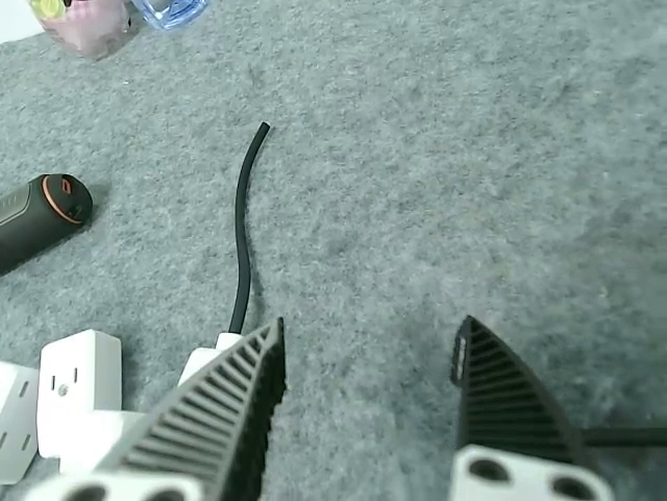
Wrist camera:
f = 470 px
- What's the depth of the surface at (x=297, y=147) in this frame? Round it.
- The surface at (x=297, y=147) sits about 25 cm away.
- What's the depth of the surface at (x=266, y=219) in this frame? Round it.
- The surface at (x=266, y=219) sits about 24 cm away.
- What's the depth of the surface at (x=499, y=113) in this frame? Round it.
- The surface at (x=499, y=113) sits about 22 cm away.
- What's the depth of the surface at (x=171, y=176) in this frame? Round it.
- The surface at (x=171, y=176) sits about 28 cm away.
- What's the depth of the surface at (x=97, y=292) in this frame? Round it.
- The surface at (x=97, y=292) sits about 25 cm away.
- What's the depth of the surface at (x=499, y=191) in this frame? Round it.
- The surface at (x=499, y=191) sits about 20 cm away.
